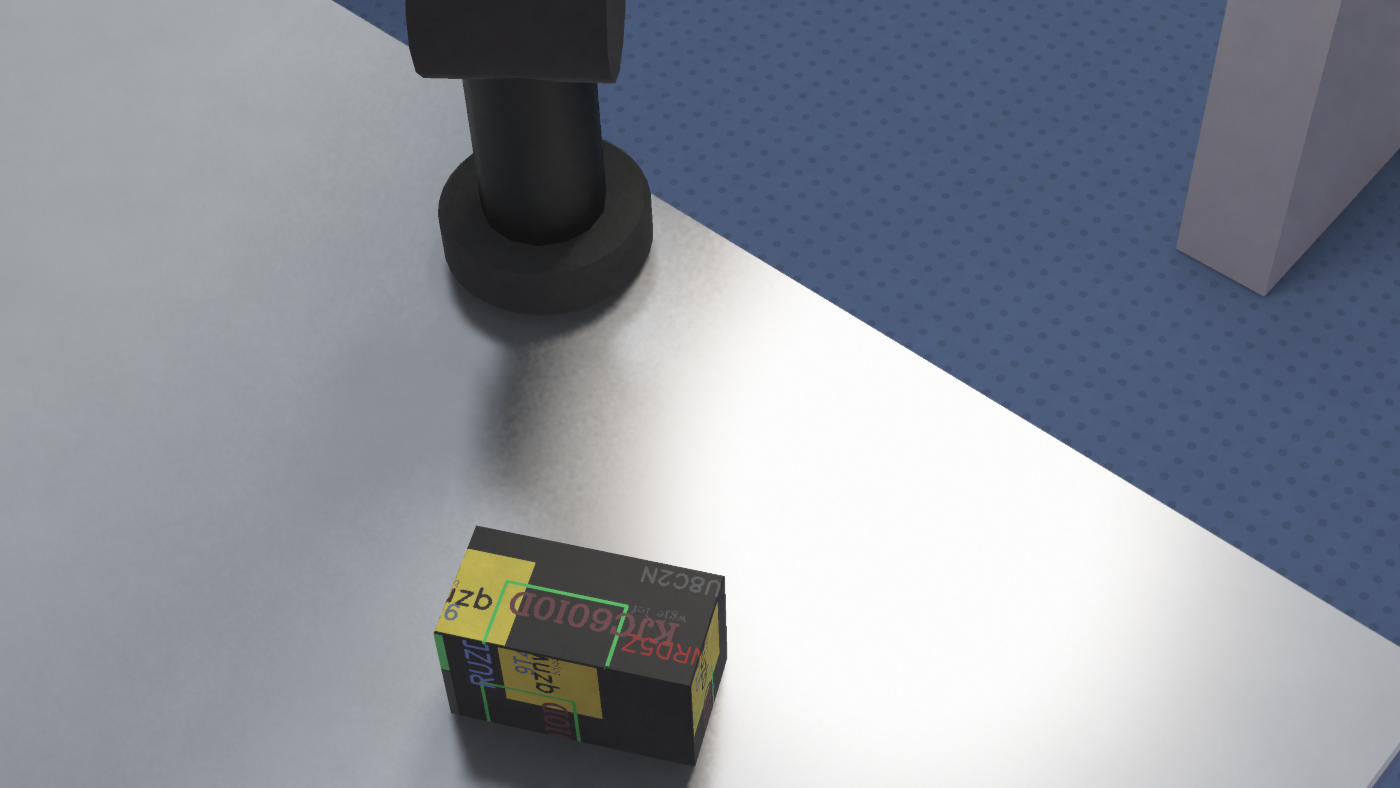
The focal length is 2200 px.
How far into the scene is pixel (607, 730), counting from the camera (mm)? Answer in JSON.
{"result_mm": 1106}

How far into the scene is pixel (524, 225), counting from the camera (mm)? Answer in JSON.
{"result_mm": 1282}

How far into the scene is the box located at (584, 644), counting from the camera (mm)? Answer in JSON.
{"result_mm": 1069}

